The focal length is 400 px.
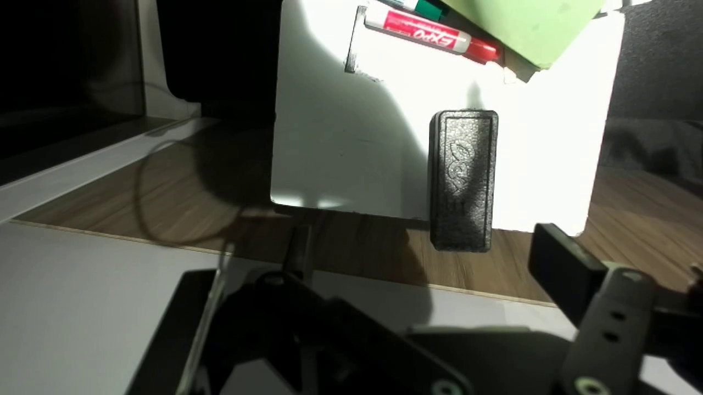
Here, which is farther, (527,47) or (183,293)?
(527,47)

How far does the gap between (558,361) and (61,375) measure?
48.2 cm

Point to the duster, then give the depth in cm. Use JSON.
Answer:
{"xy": [464, 181], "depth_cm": 36.1}

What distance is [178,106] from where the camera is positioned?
150.6 centimetres

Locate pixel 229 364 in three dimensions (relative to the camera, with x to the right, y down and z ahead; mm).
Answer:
(-34, 46, 112)

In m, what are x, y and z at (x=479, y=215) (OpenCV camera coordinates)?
(0.115, 0.015, 0.362)

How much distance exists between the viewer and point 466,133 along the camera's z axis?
35.6 cm

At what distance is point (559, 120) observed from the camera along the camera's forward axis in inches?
14.38

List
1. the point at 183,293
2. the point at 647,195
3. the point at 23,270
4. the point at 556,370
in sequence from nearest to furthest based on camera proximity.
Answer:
the point at 556,370, the point at 183,293, the point at 23,270, the point at 647,195

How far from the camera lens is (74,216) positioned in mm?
714

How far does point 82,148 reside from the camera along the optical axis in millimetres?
1108

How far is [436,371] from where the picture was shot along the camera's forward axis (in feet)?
0.235

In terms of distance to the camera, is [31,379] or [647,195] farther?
[647,195]

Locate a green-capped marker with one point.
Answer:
[429,9]

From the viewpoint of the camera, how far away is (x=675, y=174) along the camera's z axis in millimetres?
1390

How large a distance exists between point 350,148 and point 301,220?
0.402 meters

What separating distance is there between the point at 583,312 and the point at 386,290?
471 millimetres

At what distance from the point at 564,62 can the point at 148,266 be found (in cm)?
58.0

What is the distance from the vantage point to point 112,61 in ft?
4.753
